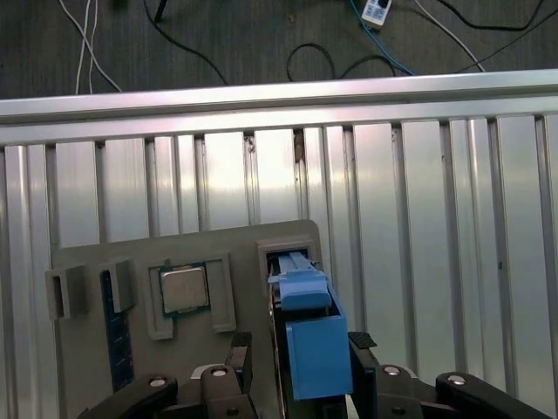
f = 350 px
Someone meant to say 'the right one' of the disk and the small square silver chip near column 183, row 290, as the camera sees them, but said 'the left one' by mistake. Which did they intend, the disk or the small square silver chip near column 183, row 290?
the disk
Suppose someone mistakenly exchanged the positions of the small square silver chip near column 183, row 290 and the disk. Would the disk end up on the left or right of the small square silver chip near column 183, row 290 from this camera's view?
left
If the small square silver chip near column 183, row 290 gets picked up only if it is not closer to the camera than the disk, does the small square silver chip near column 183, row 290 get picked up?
yes
